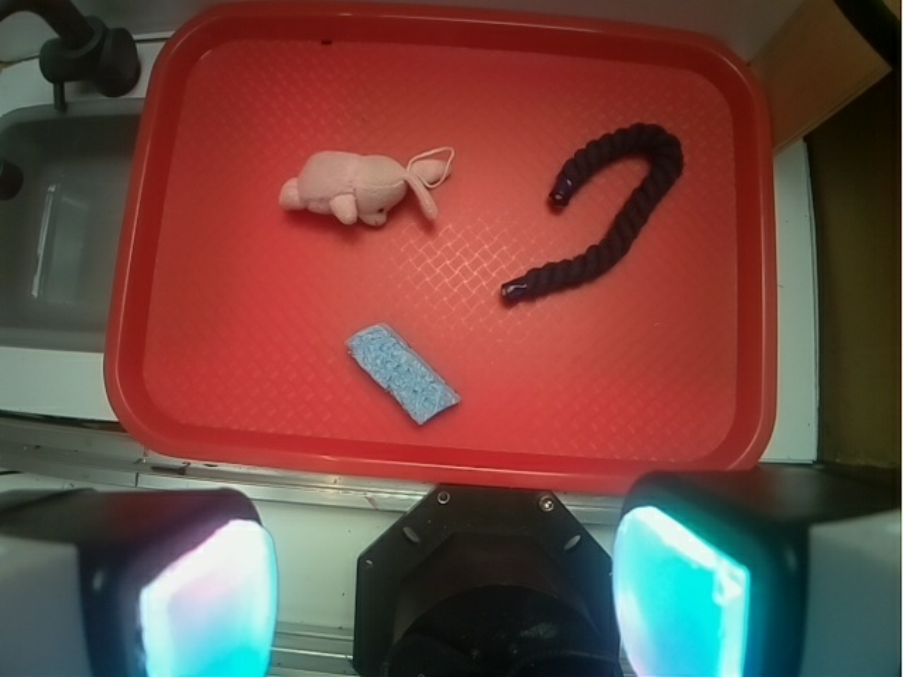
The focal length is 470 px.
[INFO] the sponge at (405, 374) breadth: 2.8 cm.
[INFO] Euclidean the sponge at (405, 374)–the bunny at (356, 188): 11.2 cm.
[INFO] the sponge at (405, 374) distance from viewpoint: 27.7 cm.
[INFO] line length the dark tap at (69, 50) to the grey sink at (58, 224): 12.4 cm.
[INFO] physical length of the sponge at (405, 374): 6.9 cm.
